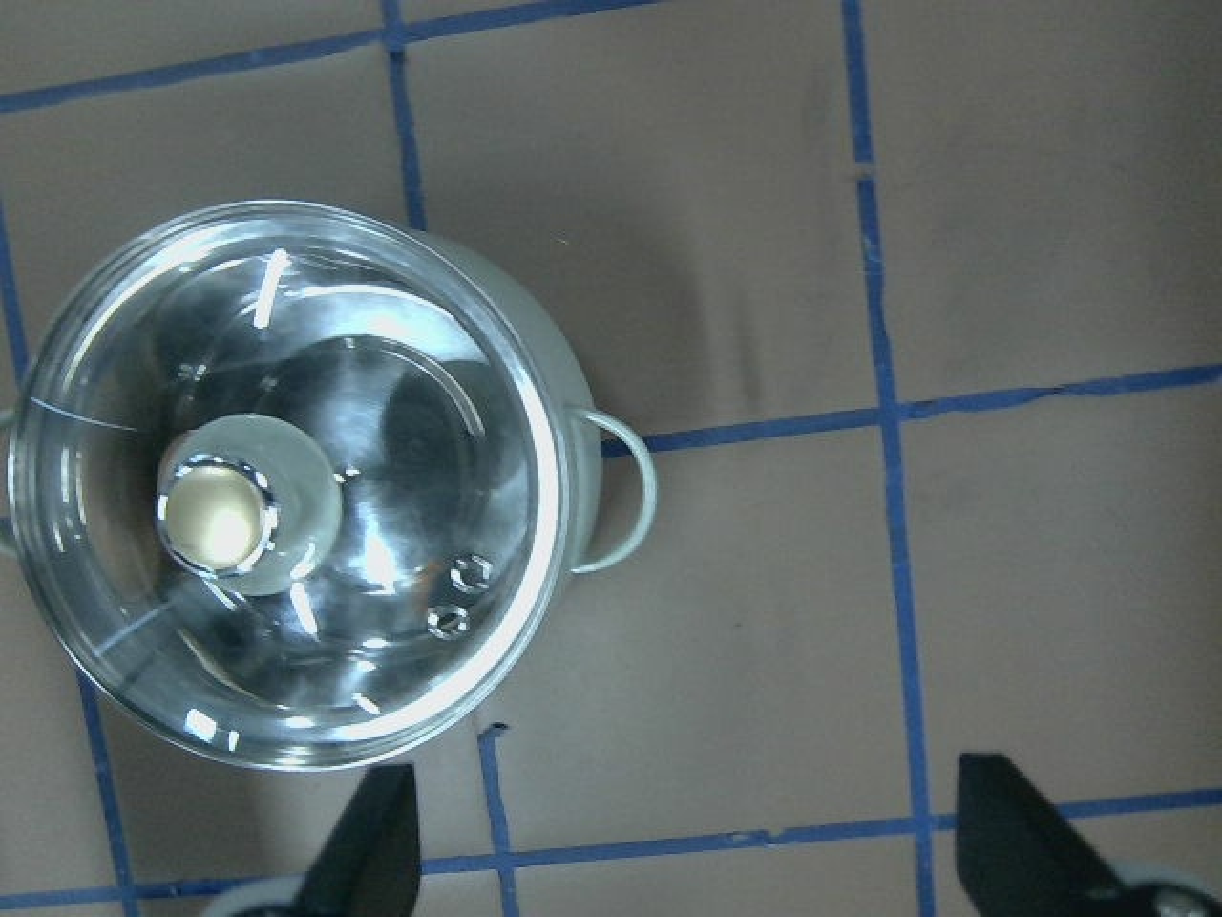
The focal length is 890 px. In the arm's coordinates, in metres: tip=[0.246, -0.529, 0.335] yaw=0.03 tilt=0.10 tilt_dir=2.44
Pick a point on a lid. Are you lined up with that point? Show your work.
Lid: pixel (382, 574)
Where the gripper would land: (682, 533)
Offset right in the image ≈ -0.158 m
Offset up in the image ≈ -0.014 m
Image right, in the arm's axes = (cos(yaw), sin(yaw)) = (cos(0.03), sin(0.03)) = (1.000, 0.030)
Image up, in the arm's axes = (-sin(yaw), cos(yaw)) = (-0.030, 1.000)
Move = offset right × image right + offset up × image up = -0.158 × (1.000, 0.030) + (-0.014) × (-0.030, 1.000) = (-0.158, -0.019) m
Target = tip + move = (0.246, -0.529) + (-0.158, -0.019) = (0.088, -0.548) m
Distance to move = √((-0.158)² + (-0.019)²) = 0.159 m
Lined up (within 0.02 m)? 0.159 ≥ 0.02, so no
